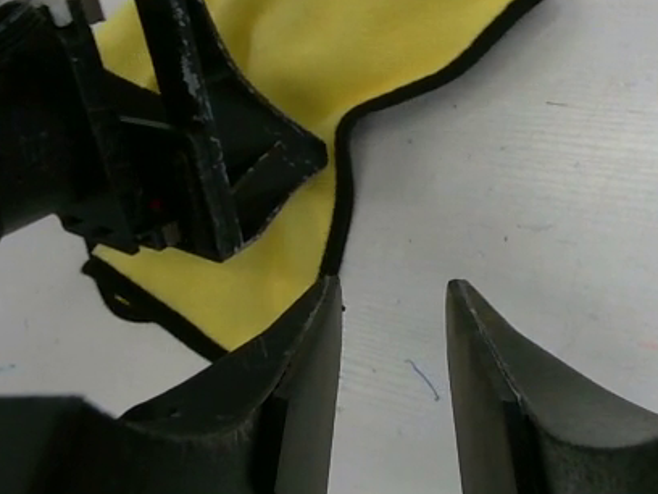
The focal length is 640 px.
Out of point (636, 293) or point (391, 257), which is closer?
point (636, 293)

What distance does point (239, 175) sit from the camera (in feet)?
0.802

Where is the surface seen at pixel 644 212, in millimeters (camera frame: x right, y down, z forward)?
(139, -15, 266)

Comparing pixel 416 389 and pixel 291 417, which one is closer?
pixel 291 417

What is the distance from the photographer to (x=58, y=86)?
0.206m

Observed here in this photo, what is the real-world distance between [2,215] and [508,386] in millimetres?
173

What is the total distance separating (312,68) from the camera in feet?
1.011

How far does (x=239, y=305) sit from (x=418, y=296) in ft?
0.310

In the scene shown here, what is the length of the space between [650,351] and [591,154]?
9.1 centimetres

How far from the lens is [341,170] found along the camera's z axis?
12.42 inches

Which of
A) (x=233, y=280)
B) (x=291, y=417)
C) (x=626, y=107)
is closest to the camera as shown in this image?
(x=291, y=417)

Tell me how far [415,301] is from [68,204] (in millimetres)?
159

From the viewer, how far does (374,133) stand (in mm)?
313

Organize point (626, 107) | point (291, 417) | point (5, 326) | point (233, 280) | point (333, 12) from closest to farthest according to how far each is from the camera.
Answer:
1. point (291, 417)
2. point (626, 107)
3. point (333, 12)
4. point (233, 280)
5. point (5, 326)

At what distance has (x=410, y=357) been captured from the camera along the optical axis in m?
0.309

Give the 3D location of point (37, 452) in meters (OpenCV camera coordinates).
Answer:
(-0.015, 0.011, 0.035)

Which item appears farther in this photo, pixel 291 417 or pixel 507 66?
pixel 507 66

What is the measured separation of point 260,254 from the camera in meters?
0.333

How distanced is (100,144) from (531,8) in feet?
0.633

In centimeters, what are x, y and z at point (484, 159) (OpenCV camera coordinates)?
(7.4, -4.2, 29.3)

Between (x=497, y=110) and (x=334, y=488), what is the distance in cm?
20.3

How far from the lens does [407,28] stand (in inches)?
11.40

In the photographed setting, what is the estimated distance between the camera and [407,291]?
0.309 m
